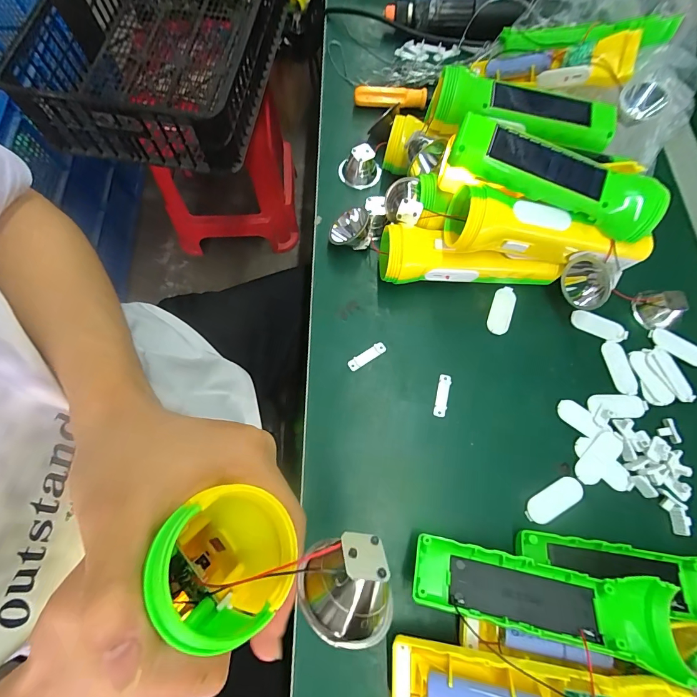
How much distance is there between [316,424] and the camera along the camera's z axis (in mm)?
303

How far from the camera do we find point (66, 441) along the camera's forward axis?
247 mm

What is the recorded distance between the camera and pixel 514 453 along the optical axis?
297 mm

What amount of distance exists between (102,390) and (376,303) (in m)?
0.23

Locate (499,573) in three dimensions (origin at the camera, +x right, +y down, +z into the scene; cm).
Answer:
(10.5, 15.6, 25.0)

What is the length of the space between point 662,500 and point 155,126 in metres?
0.89

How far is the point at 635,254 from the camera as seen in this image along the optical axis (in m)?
0.29

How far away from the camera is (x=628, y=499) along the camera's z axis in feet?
0.94

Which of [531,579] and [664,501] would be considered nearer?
[531,579]

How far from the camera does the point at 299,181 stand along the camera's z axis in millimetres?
1393

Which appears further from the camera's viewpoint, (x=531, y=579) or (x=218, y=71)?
(x=218, y=71)

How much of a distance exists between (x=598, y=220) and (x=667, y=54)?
0.28 m

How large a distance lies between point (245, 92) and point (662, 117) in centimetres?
70.8

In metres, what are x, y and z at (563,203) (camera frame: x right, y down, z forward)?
(0.165, -0.111, 0.277)

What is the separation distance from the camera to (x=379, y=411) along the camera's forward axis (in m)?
0.31

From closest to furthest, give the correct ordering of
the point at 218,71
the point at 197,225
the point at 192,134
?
the point at 192,134 < the point at 218,71 < the point at 197,225

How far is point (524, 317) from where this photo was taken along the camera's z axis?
340 mm

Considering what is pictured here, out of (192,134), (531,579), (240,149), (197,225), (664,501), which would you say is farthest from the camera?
(197,225)

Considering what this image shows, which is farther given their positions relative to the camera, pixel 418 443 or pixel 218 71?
pixel 218 71

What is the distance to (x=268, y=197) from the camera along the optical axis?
1.07m

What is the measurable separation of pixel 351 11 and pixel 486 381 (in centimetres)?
51.1

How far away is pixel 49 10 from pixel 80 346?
959 millimetres

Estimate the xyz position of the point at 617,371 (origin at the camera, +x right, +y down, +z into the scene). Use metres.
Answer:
(0.240, 0.020, 0.322)
